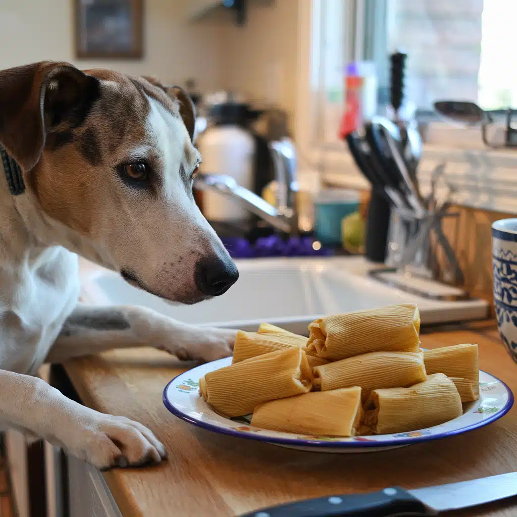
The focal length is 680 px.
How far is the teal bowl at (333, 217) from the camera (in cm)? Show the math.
Edges: (336, 189), (336, 245)
True span ≈ 15.9 cm
Span in pixels = 245 - 189 = 56 px
Depth = focal length × true span / span in pixels = 680 × 15.9 / 56 = 193.1 cm
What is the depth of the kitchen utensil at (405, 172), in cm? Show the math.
Edges: (392, 138), (417, 219)
True span ≈ 17.5 cm
Span in pixels = √((417 - 392)² + (219 - 138)²) = 85 px
Depth = focal length × true span / span in pixels = 680 × 17.5 / 85 = 140.0 cm
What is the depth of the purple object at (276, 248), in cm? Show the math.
Edges: (225, 247), (321, 245)
True span ≈ 24.8 cm
Span in pixels = √((321 - 225)² + (247 - 245)²) = 96 px
Depth = focal length × true span / span in pixels = 680 × 24.8 / 96 = 175.7 cm
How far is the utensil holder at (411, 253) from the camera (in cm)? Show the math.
Edges: (369, 271), (462, 272)
True span ≈ 20.1 cm
Span in pixels = √((462 - 369)² + (272 - 271)²) = 93 px
Depth = focal length × true span / span in pixels = 680 × 20.1 / 93 = 147.0 cm
